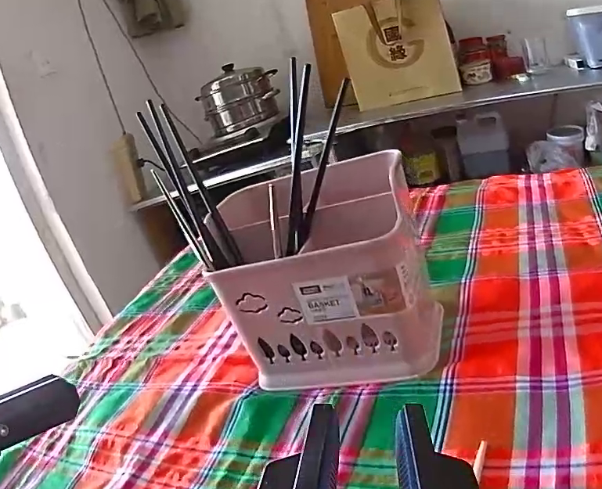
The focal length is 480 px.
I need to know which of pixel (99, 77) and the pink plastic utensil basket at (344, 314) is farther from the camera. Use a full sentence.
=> Comparing the pink plastic utensil basket at (344, 314) and pixel (99, 77), the more distant object is pixel (99, 77).
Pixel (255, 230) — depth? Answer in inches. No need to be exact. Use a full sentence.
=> From where the picture was taken, pixel (255, 230) is about 14 in away.
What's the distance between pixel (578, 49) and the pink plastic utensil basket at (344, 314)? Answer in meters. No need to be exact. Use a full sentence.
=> The segment joining pixel (578, 49) and the pink plastic utensil basket at (344, 314) has a length of 1.36 m.
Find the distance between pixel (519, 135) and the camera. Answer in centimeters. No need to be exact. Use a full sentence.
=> Measured from the camera, pixel (519, 135) is 145 cm away.
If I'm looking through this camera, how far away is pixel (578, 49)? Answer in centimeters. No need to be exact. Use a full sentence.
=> In camera coordinates, pixel (578, 49) has a depth of 121 cm.
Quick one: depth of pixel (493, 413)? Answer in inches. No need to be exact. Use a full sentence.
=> The estimated depth of pixel (493, 413) from the camera is 10 in.
